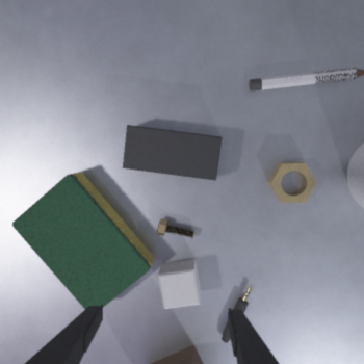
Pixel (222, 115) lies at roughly 0.327 metres from the camera.
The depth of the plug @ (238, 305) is 0.333 metres.
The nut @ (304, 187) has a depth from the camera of 0.315 metres.
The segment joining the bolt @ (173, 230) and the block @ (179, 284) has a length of 0.045 metres.
